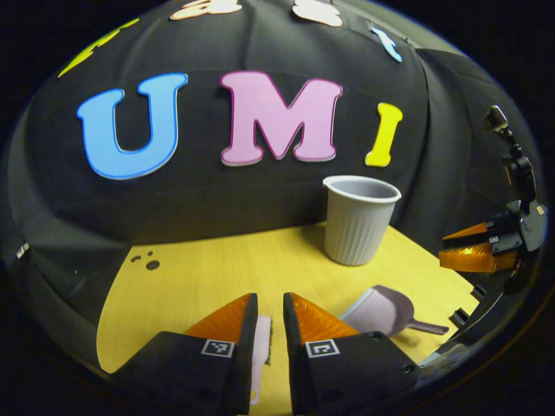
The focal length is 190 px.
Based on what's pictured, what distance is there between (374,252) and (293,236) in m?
0.321

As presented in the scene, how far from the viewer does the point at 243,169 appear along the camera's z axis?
500mm

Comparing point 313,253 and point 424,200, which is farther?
point 424,200

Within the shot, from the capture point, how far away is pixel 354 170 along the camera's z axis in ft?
1.958

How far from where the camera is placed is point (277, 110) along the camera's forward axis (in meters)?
0.416

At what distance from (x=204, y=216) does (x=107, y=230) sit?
0.380m

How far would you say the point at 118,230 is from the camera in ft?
1.494

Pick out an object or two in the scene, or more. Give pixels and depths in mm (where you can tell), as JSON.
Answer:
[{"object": "yellow table", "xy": [198, 277], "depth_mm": 493}, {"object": "dustpan", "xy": [382, 312]}, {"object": "small lilac broom", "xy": [262, 341]}, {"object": "bin", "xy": [359, 223], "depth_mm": 470}]

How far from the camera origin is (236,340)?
0.253 ft

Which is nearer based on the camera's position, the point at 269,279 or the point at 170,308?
the point at 170,308

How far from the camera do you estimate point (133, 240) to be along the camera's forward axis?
1.639ft

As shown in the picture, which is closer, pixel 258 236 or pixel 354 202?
pixel 354 202

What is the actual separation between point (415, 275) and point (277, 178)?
61.6 centimetres

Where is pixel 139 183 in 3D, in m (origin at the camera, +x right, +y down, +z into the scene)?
(-0.383, -0.081, 0.408)

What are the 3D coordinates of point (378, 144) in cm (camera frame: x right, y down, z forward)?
(37.6, -26.7, 57.1)

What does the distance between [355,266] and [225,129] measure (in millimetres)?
610

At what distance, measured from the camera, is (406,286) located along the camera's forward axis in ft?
1.435

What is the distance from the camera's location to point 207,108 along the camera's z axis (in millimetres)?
367
